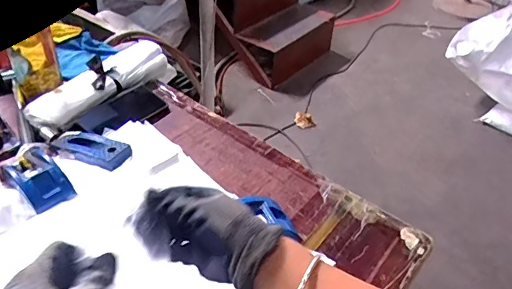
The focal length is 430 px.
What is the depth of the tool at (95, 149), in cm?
69.5
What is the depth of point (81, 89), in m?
0.817
